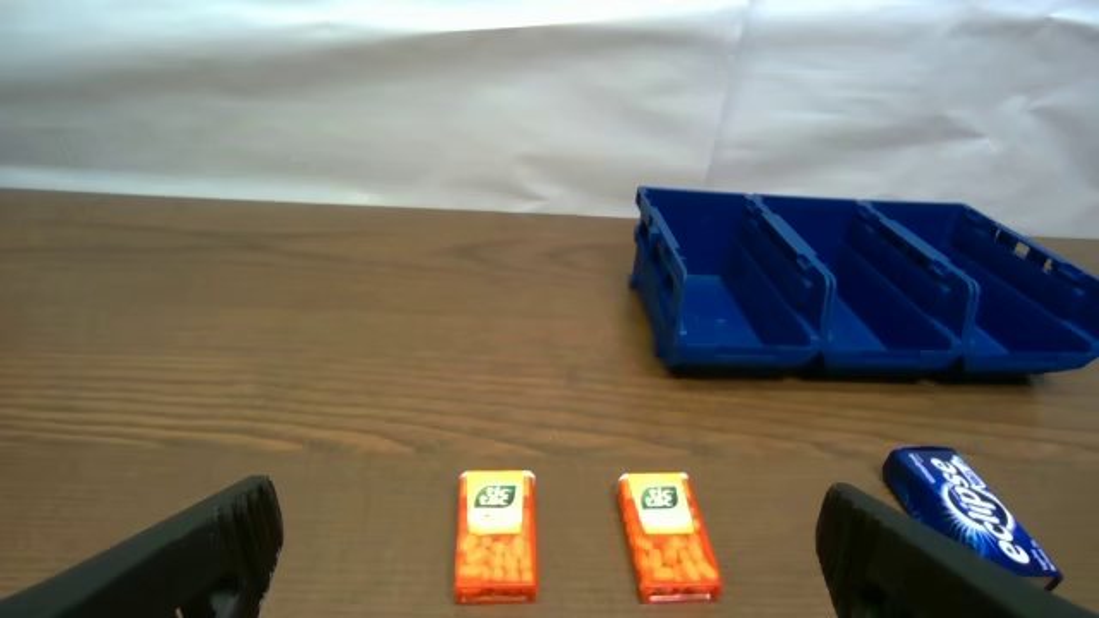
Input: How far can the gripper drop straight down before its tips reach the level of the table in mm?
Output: 159
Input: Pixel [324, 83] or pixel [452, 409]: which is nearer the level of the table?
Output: pixel [452, 409]
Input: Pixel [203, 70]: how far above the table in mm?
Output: 126
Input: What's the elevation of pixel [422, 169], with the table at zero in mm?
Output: 45
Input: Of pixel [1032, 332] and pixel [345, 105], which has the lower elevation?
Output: pixel [1032, 332]
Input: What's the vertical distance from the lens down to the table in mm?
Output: 241
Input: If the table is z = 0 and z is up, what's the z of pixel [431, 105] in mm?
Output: 109
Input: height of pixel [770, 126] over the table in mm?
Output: 109
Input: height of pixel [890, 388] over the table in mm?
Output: 0
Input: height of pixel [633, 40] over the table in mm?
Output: 177
